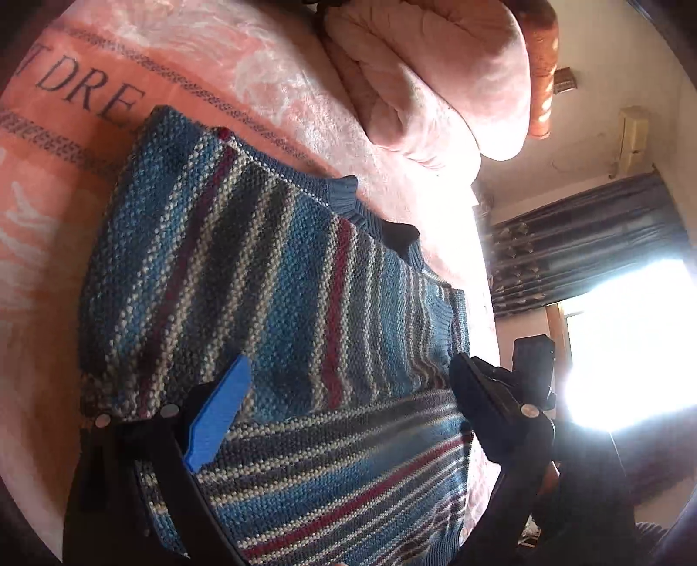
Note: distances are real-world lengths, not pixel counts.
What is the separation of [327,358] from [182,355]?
9.4 cm

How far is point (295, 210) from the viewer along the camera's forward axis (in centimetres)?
17.9

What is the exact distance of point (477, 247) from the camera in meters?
0.926

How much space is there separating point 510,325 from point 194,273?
9.196 ft

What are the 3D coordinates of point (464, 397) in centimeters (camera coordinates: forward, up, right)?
(9.6, -4.6, 4.7)

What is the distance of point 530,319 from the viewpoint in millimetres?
2197

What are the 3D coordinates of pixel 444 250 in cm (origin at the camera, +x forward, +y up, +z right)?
(54.5, 7.6, 20.1)

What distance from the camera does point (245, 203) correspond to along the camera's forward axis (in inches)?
5.98

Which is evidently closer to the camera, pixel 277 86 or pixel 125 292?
pixel 125 292

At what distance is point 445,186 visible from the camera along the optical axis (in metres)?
0.753

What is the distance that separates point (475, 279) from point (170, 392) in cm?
78.2

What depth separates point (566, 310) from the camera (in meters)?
2.019

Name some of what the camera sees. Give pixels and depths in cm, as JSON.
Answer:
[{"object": "striped knit sweater", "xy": [270, 279], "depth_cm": 15.5}, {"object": "pink blanket", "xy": [305, 87], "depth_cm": 28.3}]

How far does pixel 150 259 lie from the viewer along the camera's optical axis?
0.103m

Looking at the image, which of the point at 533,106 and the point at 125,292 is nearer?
the point at 125,292

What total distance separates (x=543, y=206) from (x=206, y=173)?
3115 millimetres

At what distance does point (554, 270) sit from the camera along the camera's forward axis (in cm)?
208.3

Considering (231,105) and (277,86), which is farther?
(277,86)
